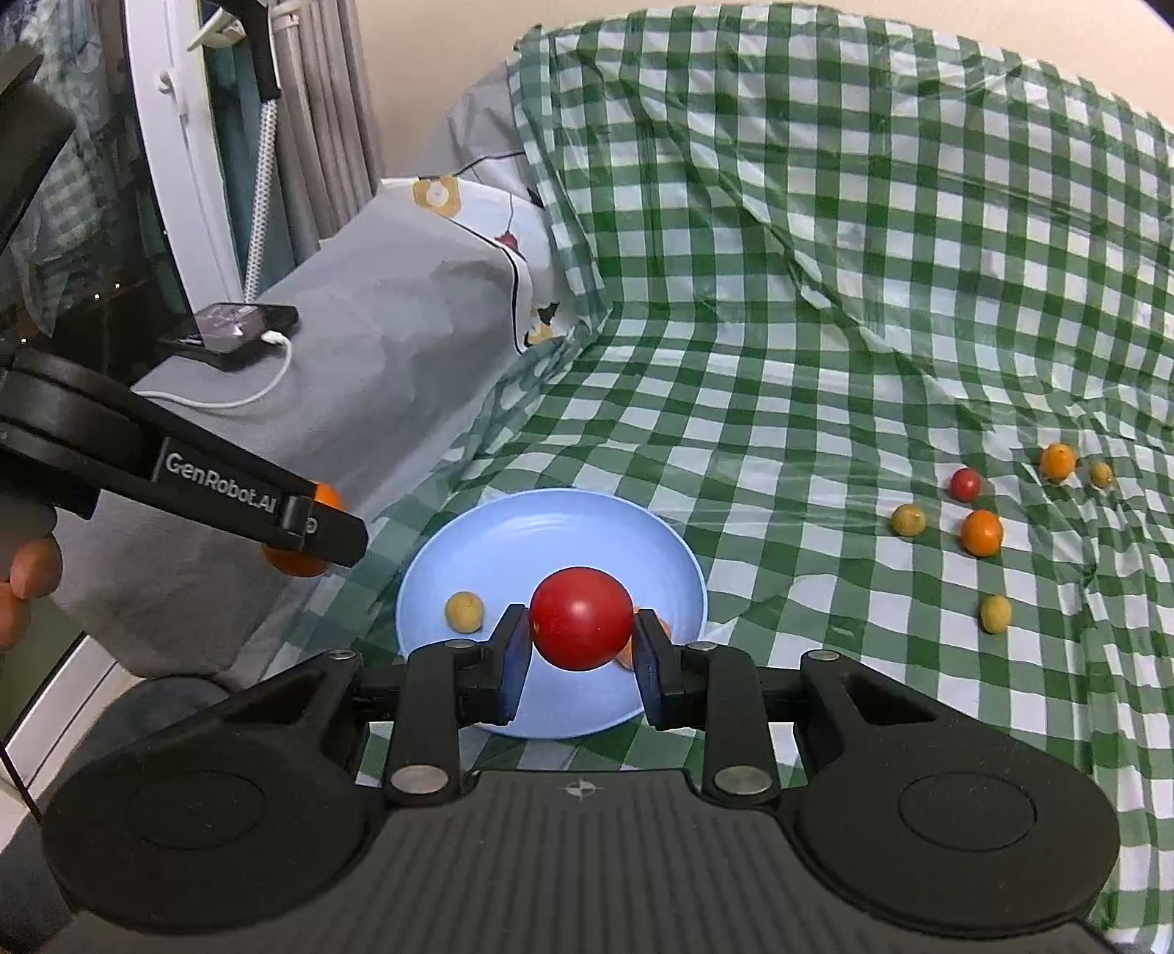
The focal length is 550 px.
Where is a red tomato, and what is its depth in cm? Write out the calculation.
Pixel: (580, 610)
Endpoints: (581, 567), (581, 670)
Size in pixels = 670 - 567 = 103 px
Actual size ≈ 2.5 cm
Depth = focal length × actual size / size in pixels = 550 × 2.5 / 103 = 13.3 cm
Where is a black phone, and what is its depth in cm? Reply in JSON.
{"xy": [221, 336], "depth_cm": 34.9}
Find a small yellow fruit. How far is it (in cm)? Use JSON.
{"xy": [462, 610], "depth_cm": 33.7}
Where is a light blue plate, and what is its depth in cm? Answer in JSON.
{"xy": [511, 541], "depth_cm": 39.8}
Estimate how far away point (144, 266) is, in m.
0.87
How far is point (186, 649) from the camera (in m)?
0.27
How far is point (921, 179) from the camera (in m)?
0.45
